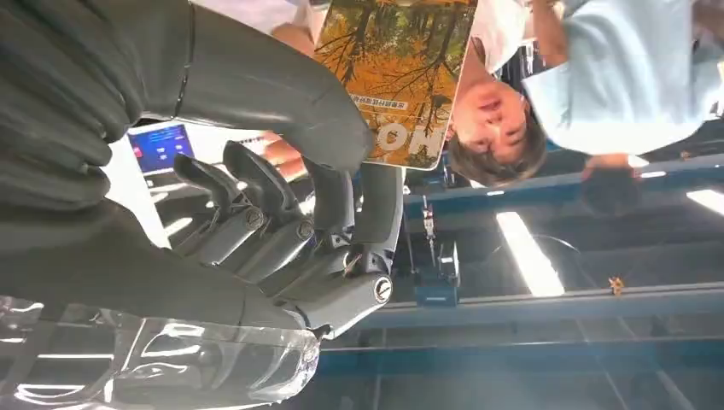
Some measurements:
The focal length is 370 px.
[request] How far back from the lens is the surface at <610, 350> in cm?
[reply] Approx. 194 centimeters
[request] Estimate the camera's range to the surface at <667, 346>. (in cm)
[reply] Approx. 189 centimeters
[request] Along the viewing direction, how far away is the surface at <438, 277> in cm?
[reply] Approx. 223 centimeters
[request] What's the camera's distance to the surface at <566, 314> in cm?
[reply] Approx. 223 centimeters
